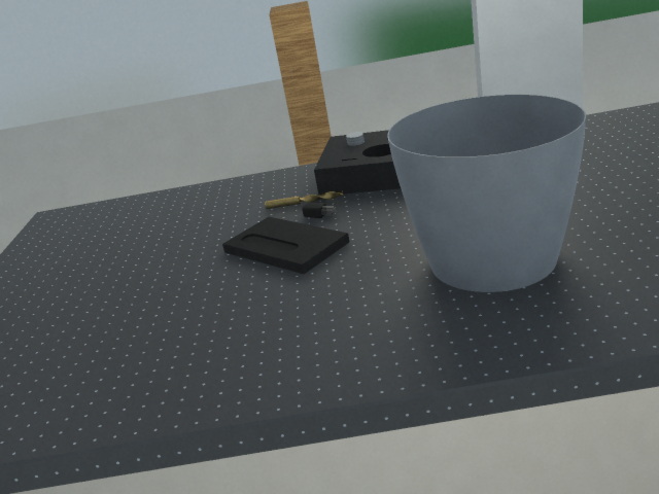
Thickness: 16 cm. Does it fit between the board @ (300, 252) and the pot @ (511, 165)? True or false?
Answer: False
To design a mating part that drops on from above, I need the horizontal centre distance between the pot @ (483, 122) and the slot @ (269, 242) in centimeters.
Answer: About 24 cm
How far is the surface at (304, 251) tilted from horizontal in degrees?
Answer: About 1°
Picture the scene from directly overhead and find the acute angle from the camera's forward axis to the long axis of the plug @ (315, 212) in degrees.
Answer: About 58°
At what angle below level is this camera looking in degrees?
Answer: About 26°
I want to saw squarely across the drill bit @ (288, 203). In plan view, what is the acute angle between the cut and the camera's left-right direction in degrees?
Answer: About 85°
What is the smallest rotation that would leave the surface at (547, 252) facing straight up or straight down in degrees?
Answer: About 76°
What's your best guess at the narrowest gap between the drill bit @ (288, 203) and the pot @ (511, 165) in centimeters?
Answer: About 19 cm
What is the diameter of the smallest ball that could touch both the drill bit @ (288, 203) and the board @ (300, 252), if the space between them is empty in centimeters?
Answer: About 5 cm
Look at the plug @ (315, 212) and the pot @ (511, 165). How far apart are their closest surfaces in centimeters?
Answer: About 15 cm
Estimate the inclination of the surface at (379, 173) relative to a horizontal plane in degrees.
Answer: About 90°
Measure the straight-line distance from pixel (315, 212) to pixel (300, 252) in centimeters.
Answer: About 11 cm
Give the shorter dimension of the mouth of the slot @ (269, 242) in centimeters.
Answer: About 2 cm
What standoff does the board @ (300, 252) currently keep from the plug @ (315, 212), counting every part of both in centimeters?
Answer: About 3 cm
